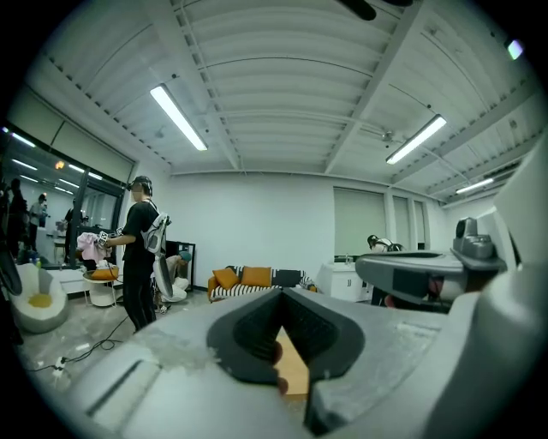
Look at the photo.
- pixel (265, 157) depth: 239 centimeters.
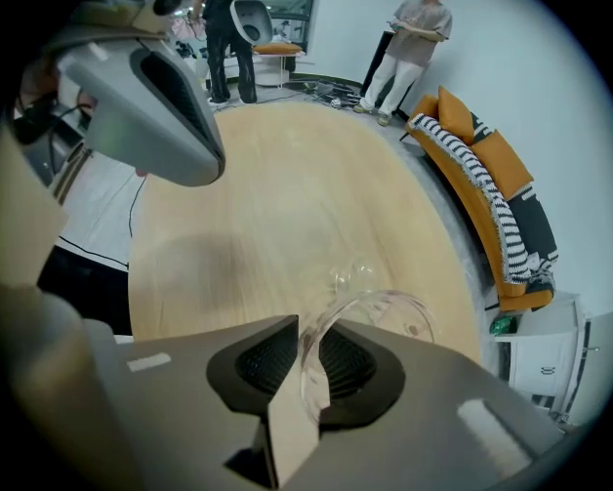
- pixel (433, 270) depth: 17 centimeters.
